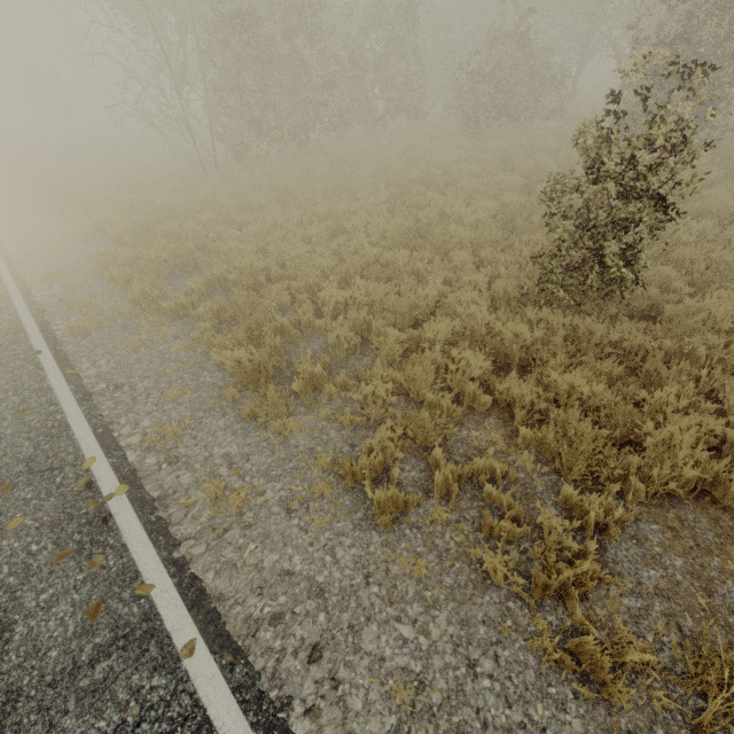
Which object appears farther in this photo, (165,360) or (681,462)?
(165,360)

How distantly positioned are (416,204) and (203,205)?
21.2ft

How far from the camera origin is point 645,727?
7.84ft

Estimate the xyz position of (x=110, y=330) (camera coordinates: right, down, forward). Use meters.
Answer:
(-4.68, -0.66, 6.70)

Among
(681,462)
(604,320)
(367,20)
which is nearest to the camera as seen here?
(681,462)

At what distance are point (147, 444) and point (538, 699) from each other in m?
4.52

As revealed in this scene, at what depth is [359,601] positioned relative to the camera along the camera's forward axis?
3.07 m

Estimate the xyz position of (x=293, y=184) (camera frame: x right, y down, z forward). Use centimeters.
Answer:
(-254, -627, 1258)

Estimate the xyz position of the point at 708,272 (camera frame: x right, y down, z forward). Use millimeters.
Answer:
(5712, -1584, 6145)

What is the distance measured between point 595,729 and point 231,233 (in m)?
10.6

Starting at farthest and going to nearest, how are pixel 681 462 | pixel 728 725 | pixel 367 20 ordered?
pixel 367 20, pixel 681 462, pixel 728 725

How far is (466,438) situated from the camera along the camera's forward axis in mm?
4258

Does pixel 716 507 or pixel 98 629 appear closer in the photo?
pixel 98 629

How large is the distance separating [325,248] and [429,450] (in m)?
5.67

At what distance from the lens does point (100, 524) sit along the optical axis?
3.61 meters

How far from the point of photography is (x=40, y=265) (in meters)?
9.40

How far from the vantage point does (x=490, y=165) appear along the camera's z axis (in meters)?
11.6

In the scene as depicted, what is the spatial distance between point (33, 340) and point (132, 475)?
420 centimetres

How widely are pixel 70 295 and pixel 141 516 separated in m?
6.71

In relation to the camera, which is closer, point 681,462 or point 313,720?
point 313,720

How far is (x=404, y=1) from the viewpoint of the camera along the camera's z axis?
48.4ft

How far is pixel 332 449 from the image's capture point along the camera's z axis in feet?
14.1

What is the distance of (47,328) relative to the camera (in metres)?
6.79
